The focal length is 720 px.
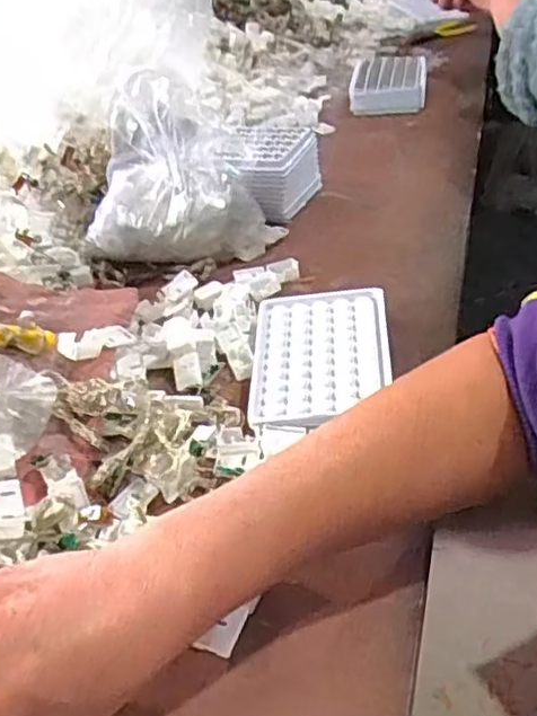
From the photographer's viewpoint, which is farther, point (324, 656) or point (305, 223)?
point (305, 223)

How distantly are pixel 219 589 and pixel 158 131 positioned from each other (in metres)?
0.450

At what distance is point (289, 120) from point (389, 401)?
0.697 metres

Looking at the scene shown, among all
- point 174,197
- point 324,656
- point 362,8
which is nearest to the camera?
point 324,656

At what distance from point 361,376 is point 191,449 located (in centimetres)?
12.7

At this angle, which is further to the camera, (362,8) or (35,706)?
(362,8)

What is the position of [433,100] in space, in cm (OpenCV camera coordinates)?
(22.4, -34.7, 96.8)

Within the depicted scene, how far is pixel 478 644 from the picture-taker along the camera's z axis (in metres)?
1.096

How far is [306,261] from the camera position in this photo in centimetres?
64.2

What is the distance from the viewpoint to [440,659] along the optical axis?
1091 millimetres

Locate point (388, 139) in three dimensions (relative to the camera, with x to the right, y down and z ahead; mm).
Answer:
(145, -263, 863)

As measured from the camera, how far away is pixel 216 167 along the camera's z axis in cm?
66.2

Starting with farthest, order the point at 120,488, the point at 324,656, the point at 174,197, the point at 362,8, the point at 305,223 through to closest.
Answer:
1. the point at 362,8
2. the point at 305,223
3. the point at 174,197
4. the point at 120,488
5. the point at 324,656

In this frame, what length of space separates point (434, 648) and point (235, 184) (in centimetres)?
80.6

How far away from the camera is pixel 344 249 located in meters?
0.664

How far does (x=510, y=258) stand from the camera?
3.073 feet

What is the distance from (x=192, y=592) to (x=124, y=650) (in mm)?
34

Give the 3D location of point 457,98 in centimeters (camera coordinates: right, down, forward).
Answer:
(26.2, -35.8, 98.9)

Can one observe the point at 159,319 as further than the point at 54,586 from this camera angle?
Yes

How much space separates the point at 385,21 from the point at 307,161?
2.123 feet

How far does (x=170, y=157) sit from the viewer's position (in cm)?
63.7

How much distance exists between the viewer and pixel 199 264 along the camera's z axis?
645 millimetres

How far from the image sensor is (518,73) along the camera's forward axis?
2.751ft
